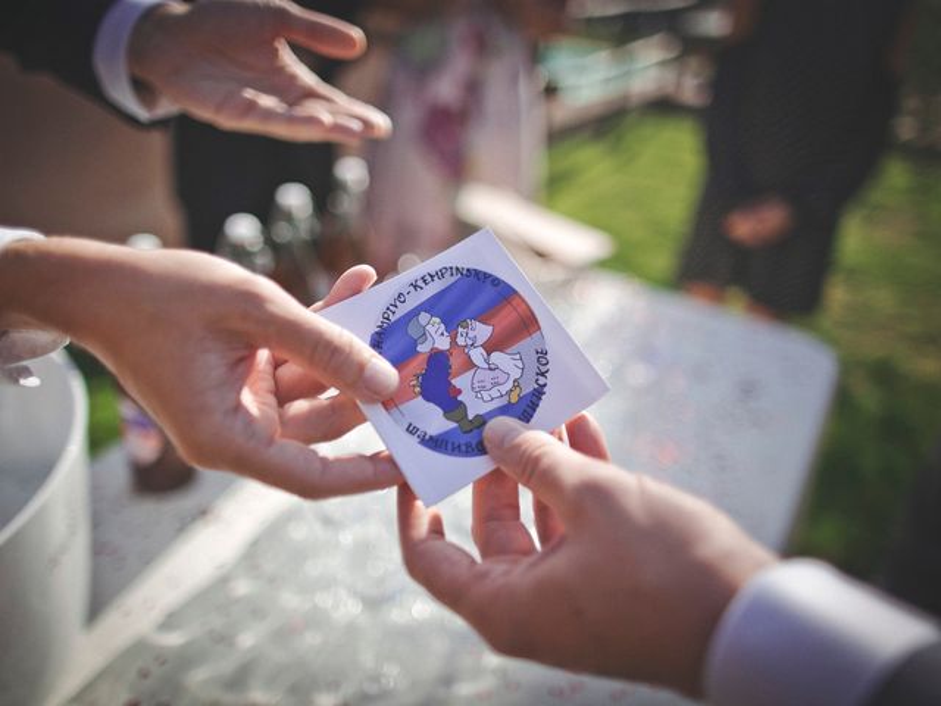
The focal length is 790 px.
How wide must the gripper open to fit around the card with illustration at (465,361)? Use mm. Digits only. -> 100
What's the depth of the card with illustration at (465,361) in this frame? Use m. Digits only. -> 0.312
